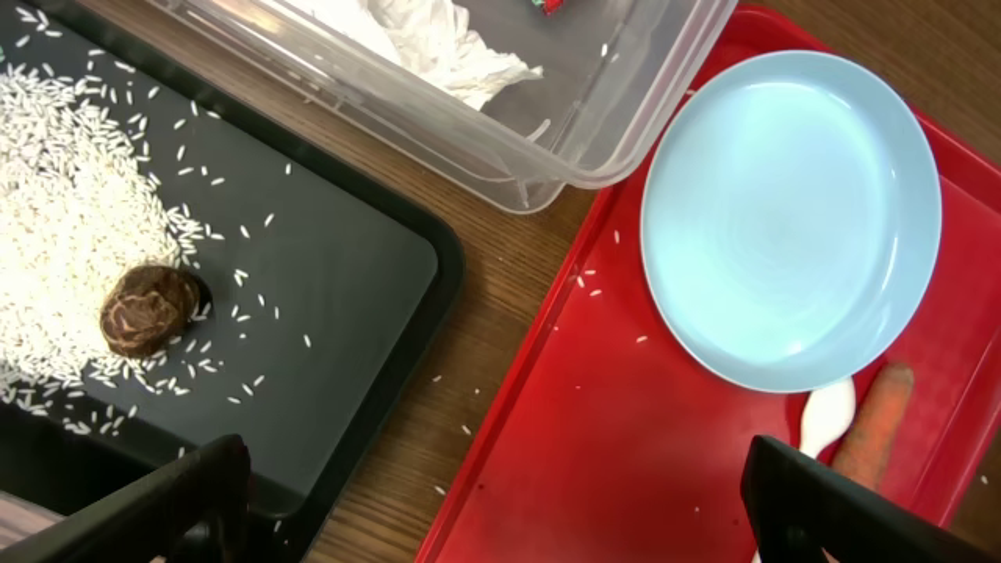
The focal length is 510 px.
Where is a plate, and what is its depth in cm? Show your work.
Pixel: (790, 219)
Endpoints: (791, 52), (791, 391)
Size in pixels = 391 - 52 = 339 px
Real size ≈ 18.7 cm
Distance = focal length × real size / size in pixels = 510 × 18.7 / 339 = 28.1 cm
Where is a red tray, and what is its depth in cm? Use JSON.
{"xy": [599, 477], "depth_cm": 28.7}
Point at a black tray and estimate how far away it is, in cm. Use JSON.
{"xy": [352, 260], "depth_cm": 25.6}
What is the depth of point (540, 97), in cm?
26.1
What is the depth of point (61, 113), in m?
0.23
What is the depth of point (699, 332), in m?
0.29
